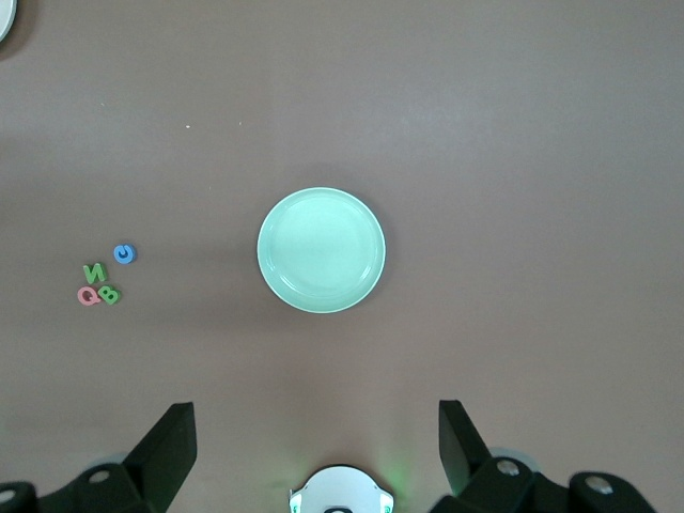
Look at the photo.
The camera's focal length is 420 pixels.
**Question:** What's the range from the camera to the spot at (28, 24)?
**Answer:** 610 millimeters.

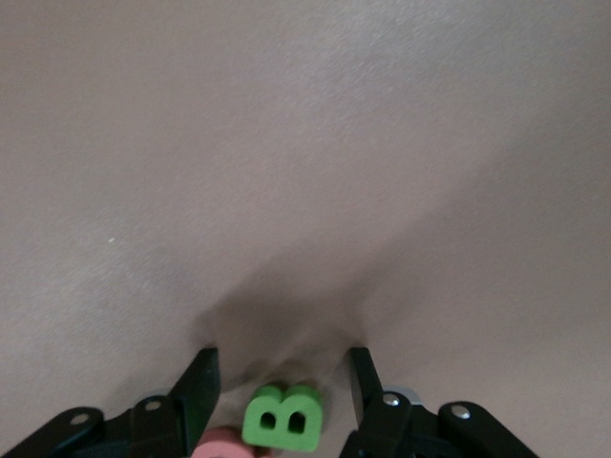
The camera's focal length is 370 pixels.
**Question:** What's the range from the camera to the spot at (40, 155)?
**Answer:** 144 millimeters.

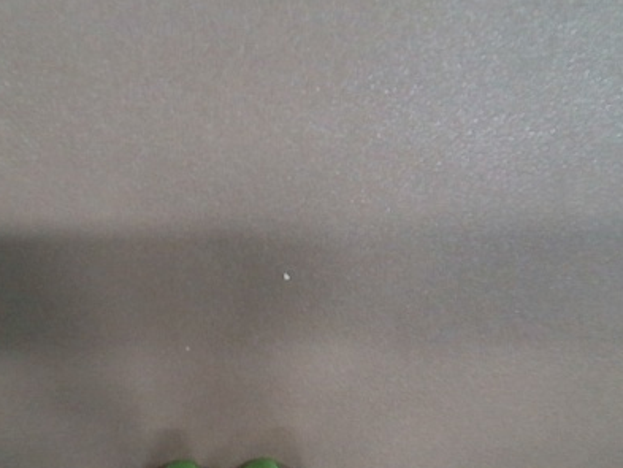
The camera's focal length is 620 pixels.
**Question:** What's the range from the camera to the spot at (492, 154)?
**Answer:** 151 millimeters.

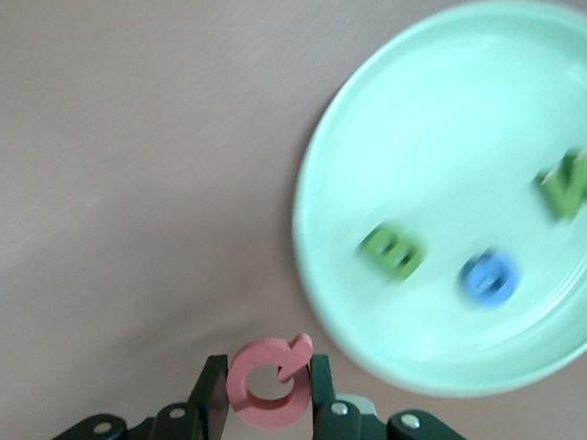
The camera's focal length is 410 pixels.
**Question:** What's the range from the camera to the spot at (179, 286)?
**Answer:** 220 millimeters.

